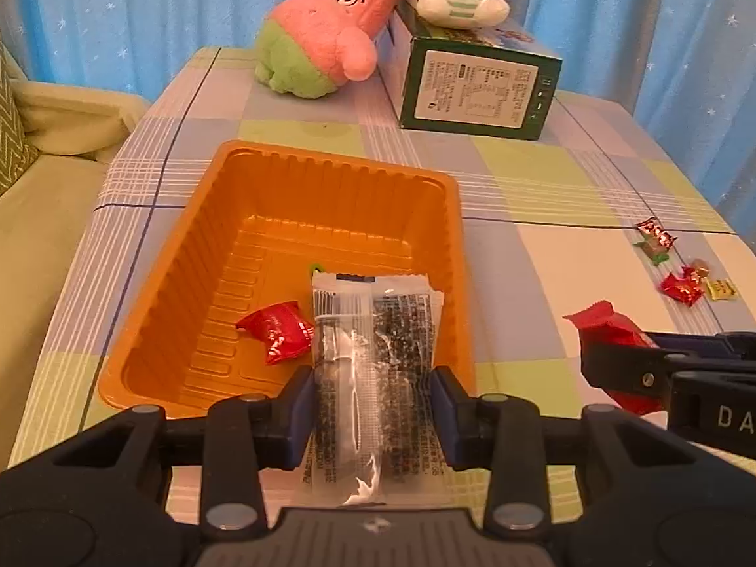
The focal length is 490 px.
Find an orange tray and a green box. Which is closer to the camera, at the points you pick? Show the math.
Orange tray: pixel (270, 211), depth ~ 44.5 cm
Green box: pixel (488, 81), depth ~ 57.9 cm
Comparison: 44.5 < 57.9
Answer: orange tray
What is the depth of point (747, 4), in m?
0.661
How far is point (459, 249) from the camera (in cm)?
36.4
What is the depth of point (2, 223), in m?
0.829
